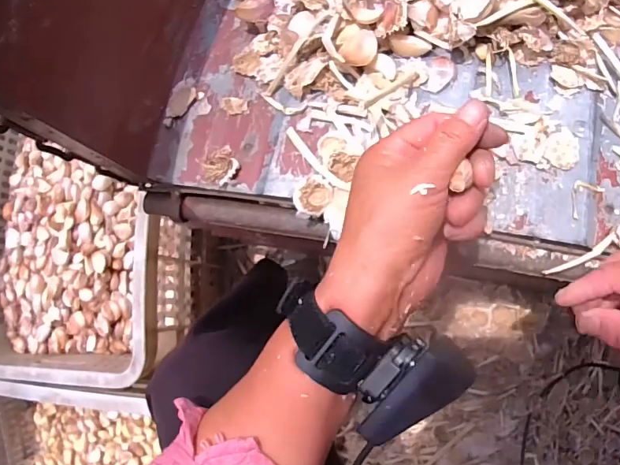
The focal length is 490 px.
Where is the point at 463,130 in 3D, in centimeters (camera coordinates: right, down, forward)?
(7.2, -5.0, 22.4)

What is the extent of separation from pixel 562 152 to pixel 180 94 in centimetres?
29.2

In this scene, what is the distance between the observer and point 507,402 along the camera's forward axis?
1.754 feet

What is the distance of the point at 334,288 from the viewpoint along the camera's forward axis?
0.753 feet

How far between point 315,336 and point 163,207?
209 mm

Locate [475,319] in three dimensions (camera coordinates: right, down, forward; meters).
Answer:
(0.191, 0.101, 0.534)

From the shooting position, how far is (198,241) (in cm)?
68.0

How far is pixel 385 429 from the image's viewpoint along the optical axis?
250 mm

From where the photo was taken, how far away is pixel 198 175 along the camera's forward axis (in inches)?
14.11

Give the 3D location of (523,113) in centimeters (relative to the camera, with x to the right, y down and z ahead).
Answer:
(14.9, -9.0, 32.1)

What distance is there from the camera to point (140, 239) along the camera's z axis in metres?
0.50

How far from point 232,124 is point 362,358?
0.710 feet

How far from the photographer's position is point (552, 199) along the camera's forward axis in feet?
1.00

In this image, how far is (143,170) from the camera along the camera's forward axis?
36.1 cm

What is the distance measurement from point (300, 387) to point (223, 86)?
9.54 inches

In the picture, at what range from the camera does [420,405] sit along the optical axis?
0.779ft
